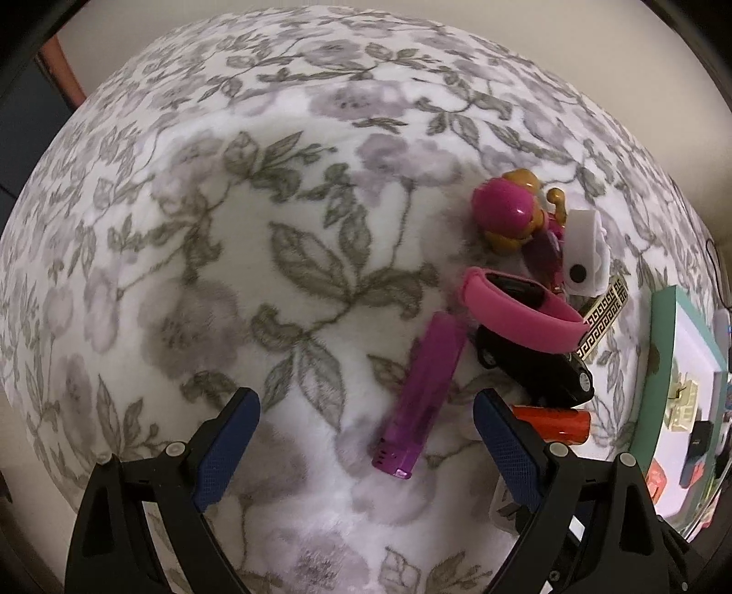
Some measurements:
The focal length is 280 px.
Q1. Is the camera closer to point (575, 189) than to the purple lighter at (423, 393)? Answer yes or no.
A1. no

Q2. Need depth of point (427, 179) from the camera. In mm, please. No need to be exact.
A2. 153mm

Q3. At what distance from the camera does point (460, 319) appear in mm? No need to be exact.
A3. 136mm

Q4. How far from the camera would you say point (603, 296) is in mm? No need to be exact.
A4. 131mm

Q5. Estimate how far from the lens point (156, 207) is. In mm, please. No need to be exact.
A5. 141mm

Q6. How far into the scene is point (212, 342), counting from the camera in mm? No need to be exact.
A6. 128mm

